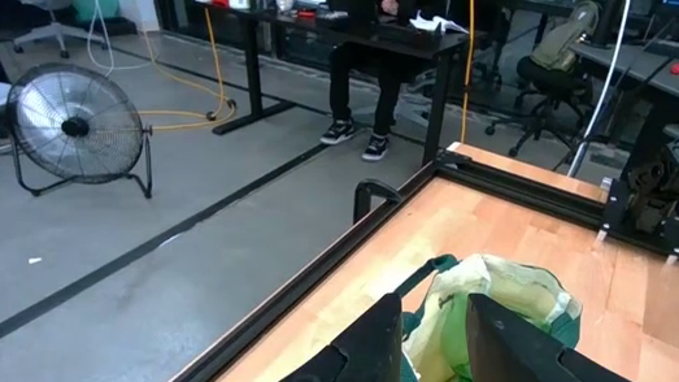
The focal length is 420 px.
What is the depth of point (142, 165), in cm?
232.2
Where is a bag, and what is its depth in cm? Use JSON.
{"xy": [552, 56], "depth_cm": 295.1}
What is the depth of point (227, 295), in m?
1.670
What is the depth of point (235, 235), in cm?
198.8
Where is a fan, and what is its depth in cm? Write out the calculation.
Position in the image: (79, 134)
Endpoints: (78, 182), (81, 67)
Size in the image = sqrt((81 - 78)**2 + (182 - 67)**2) = 115 px
True size ~ 53.7 cm
Distance from the camera = focal length * true size / size in the image = 420 * 53.7 / 115 = 196.1 cm
